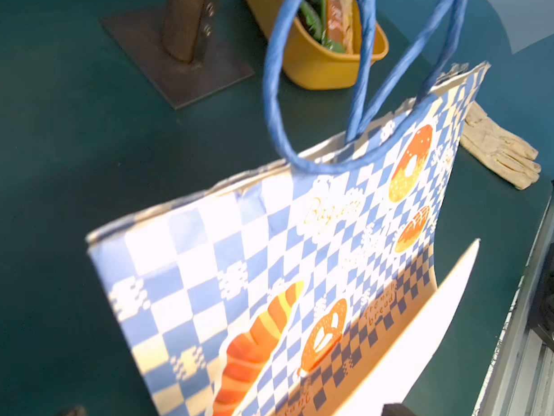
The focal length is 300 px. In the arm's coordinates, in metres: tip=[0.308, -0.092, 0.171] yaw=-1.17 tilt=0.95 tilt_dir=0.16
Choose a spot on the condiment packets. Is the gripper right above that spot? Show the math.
Condiment packets: pixel (332, 6)
Where the gripper would land: (202, 392)
Offset right in the image: about 0.154 m
Offset up in the image: about 0.400 m
Image right, in the arm's axes = (cos(yaw), sin(yaw)) = (cos(-1.17), sin(-1.17)) = (0.390, -0.921)
Image up, in the arm's axes = (-sin(yaw), cos(yaw)) = (0.921, 0.390)
Move = offset right * image right + offset up * image up = 0.154 * (0.390, -0.921) + 0.400 * (0.921, 0.390) = (0.428, 0.014) m
New position = tip + move = (0.308, -0.092) + (0.428, 0.014) = (0.736, -0.078) m
Distance to move = sqrt(0.428^2 + 0.014^2) = 0.428 m
Lined up (within 0.02 m)? 0.428 >= 0.02, so no
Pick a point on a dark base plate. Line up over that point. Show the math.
Dark base plate: pixel (183, 62)
Where the gripper would land: (202, 392)
Offset right in the image: about -0.016 m
Offset up in the image: about 0.321 m
Image right, in the arm's axes = (cos(yaw), sin(yaw)) = (cos(-1.17), sin(-1.17)) = (0.390, -0.921)
Image up, in the arm's axes = (-sin(yaw), cos(yaw)) = (0.921, 0.390)
Move = offset right * image right + offset up * image up = -0.016 * (0.390, -0.921) + 0.321 * (0.921, 0.390) = (0.289, 0.140) m
New position = tip + move = (0.308, -0.092) + (0.289, 0.140) = (0.597, 0.048) m
Distance to move = sqrt(0.289^2 + 0.140^2) = 0.321 m
Lined up already (within 0.02 m)? 0.321 >= 0.02, so no
